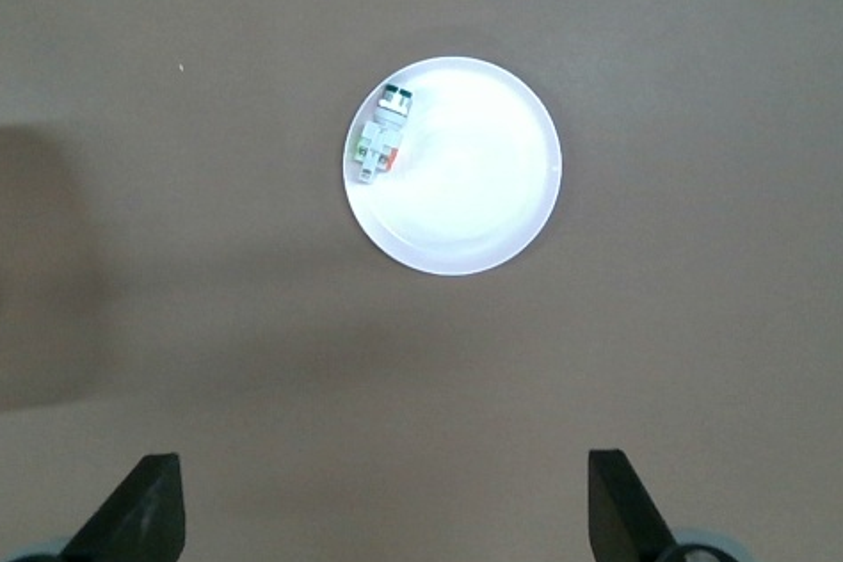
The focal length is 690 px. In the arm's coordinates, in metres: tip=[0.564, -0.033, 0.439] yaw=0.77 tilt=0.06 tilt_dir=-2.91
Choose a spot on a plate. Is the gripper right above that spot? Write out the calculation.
Plate: pixel (468, 192)
Going straight down, the gripper lands at: (441, 240)
Error right in the image ≈ 0.024 m
Error up in the image ≈ 0.042 m
Image right, in the arm's axes = (cos(yaw), sin(yaw)) = (cos(0.77), sin(0.77)) = (0.718, 0.696)
Image up, in the arm's axes = (-sin(yaw), cos(yaw)) = (-0.696, 0.718)
Move = error right × image right + error up × image up = 0.024 × (0.718, 0.696) + 0.042 × (-0.696, 0.718) = (-0.012, 0.047) m
Goal = tip + move = (0.564, -0.033) + (-0.012, 0.047) = (0.552, 0.014) m
Length of the move = √((-0.012)² + 0.047²) = 0.049 m
Lined up (within 0.02 m)? 0.049 ≥ 0.02, so no
